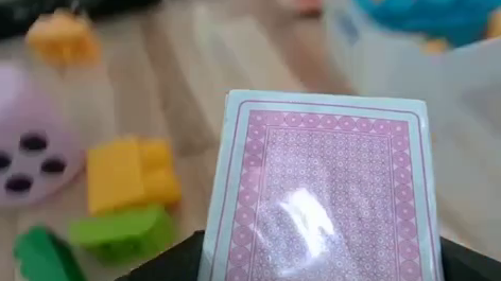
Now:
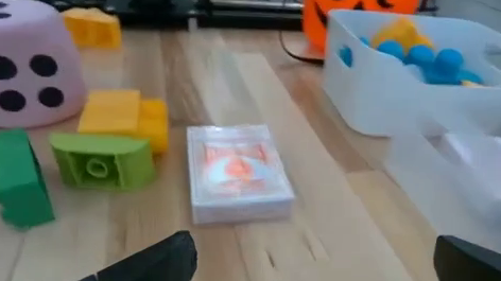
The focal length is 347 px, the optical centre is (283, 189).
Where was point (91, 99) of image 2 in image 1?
[92, 160]
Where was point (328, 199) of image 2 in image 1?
hidden
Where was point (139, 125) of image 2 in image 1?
[146, 187]
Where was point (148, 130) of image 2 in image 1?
[156, 189]
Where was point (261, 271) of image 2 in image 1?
out of view
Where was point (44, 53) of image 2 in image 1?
[31, 129]
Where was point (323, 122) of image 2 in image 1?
hidden
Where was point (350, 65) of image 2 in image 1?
[355, 37]
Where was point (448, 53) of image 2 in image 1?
out of view
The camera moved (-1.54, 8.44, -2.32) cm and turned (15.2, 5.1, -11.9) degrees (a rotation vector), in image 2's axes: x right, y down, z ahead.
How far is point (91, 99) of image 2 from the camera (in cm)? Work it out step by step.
Same point in image 1: (92, 160)
Lens distortion: small
With the camera's turn undone = (92, 160) rotated by (-15.2, -5.1, 11.9) degrees = (51, 209)
Parallax in y = 209 - 99 = 110 px
Pixels from centre = 209 - 189 = 20 px
Depth = (focal length * move down - pixels from centre * move ahead) / parallax = (347 * 8.44 - 20 * (-2.32)) / 110 = (2928.68 - (-46.4)) / 110 = 2975.08 / 110 = 27.0 cm
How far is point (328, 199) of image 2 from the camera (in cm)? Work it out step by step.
Same point in image 1: hidden, so can't triangulate
Depth ~ 25.9 cm
